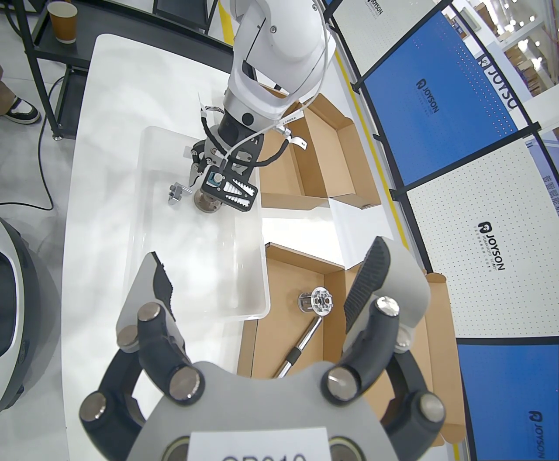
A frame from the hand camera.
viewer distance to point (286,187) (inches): 22
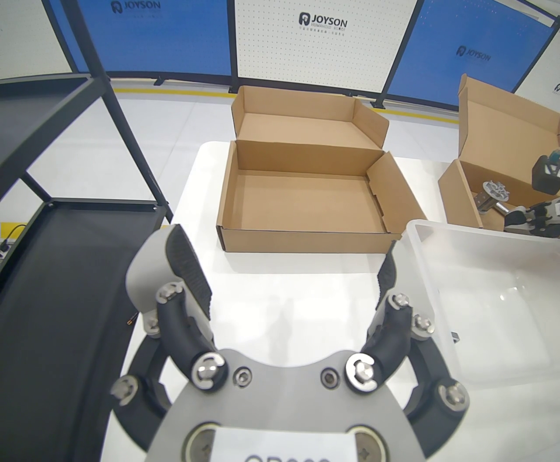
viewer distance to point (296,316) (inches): 11
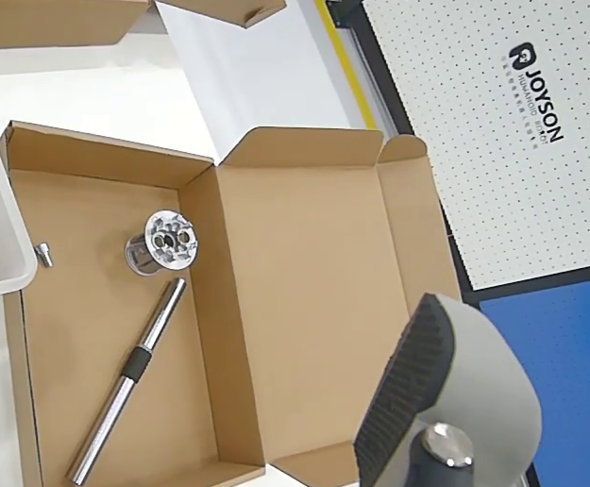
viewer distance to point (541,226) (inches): 79
